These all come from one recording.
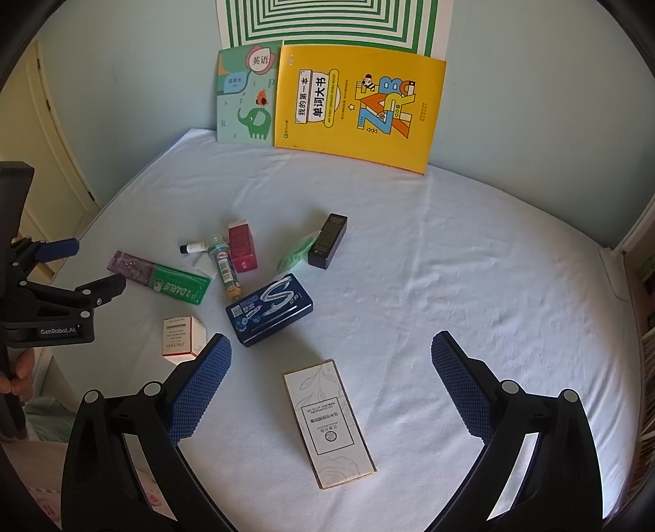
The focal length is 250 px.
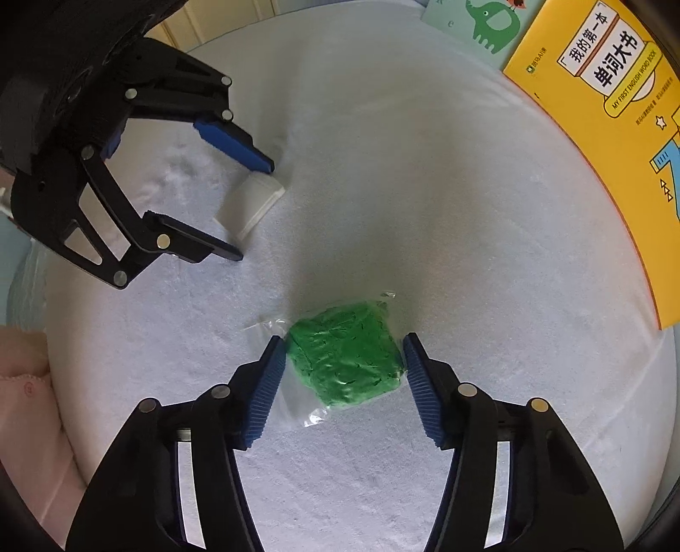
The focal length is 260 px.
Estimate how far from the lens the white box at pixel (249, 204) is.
17.9 cm
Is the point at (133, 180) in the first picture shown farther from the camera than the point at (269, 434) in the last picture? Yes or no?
Yes
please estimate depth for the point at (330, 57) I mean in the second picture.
20.7 cm
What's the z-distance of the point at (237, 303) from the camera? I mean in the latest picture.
17.0 cm
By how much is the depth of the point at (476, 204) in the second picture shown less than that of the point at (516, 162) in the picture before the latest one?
23.1 cm
